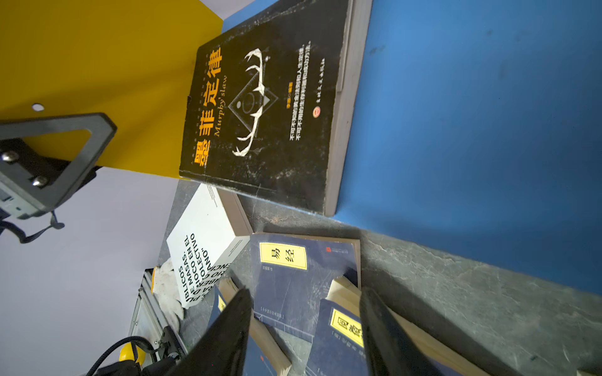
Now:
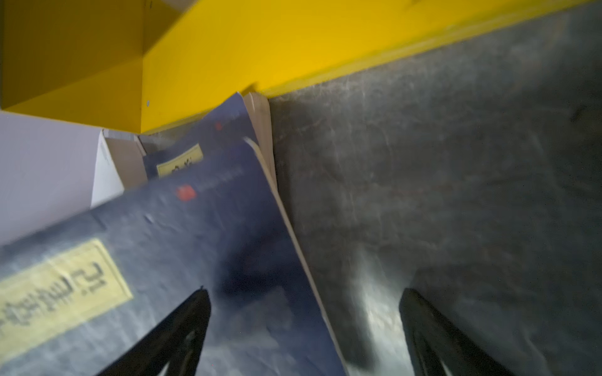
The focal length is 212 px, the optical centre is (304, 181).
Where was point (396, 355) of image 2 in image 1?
out of view
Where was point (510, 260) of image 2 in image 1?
out of view
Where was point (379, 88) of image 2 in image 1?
[447, 286]
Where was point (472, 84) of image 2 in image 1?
[494, 316]
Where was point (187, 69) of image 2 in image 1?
hidden
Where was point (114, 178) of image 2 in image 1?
[222, 221]
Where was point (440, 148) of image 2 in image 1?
[472, 336]
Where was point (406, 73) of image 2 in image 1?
[463, 289]
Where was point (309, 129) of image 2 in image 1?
[397, 278]
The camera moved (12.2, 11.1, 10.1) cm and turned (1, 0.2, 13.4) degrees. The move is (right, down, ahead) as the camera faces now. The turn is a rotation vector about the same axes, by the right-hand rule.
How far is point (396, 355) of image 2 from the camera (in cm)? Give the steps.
Match in image 1: out of view, so can't triangulate
Estimated depth ~ 10.2 cm
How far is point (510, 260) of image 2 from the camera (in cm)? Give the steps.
Match in image 1: out of view, so can't triangulate
Estimated depth ~ 7.8 cm
